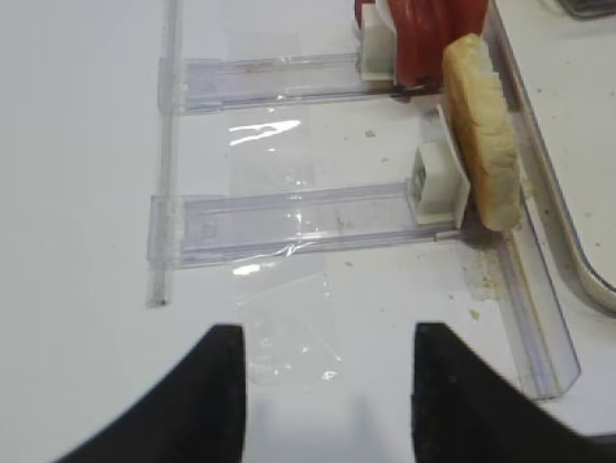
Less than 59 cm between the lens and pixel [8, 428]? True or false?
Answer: true
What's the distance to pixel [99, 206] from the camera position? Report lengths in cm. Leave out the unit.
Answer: 38.9
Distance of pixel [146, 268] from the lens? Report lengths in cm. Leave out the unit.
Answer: 36.4
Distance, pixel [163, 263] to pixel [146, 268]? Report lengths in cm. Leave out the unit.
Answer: 1.0
